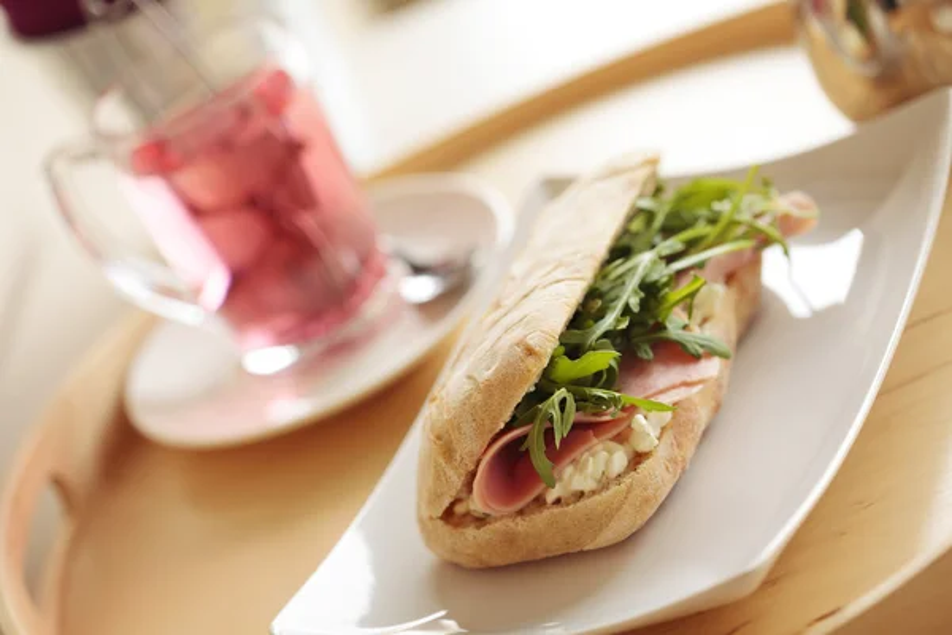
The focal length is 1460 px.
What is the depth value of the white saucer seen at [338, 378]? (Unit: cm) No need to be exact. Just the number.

55

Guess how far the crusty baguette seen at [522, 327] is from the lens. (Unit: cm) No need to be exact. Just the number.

43

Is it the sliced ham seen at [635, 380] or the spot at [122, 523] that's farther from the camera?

spot at [122, 523]

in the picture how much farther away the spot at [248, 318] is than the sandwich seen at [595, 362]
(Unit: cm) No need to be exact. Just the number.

14

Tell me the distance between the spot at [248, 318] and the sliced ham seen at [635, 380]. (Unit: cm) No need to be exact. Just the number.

18

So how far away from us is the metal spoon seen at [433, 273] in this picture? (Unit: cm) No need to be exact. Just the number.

59

